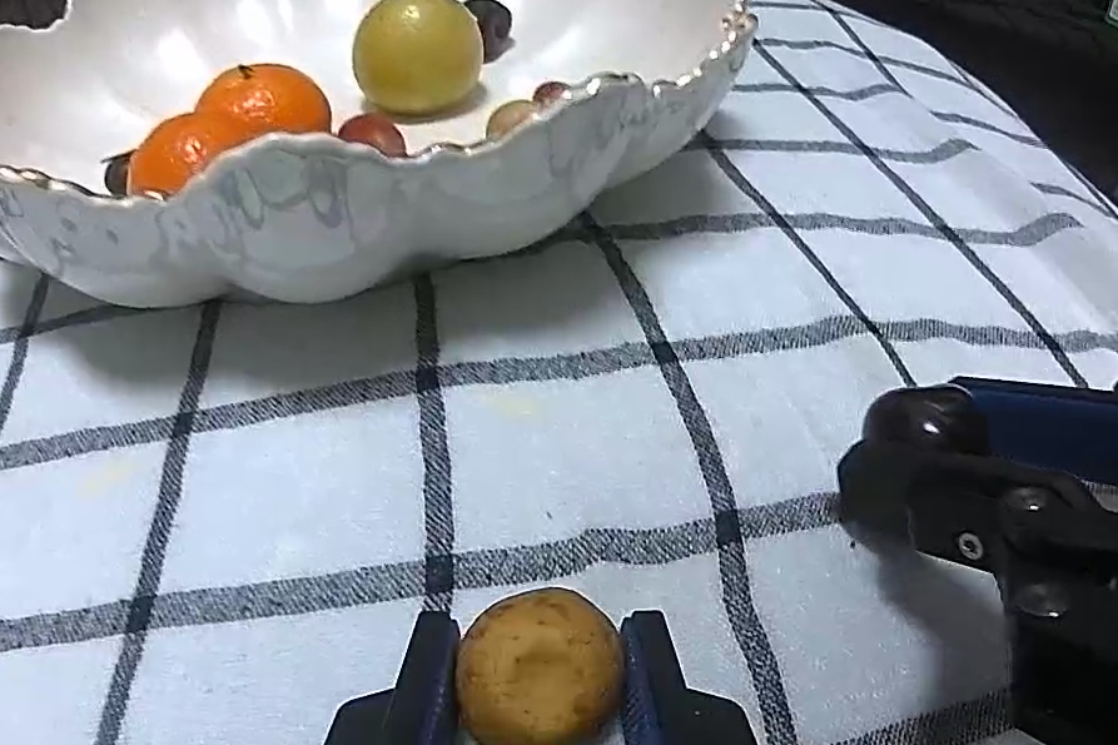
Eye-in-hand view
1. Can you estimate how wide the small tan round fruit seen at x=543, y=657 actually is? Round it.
1 inch
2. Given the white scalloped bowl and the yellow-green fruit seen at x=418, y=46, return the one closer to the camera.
The white scalloped bowl
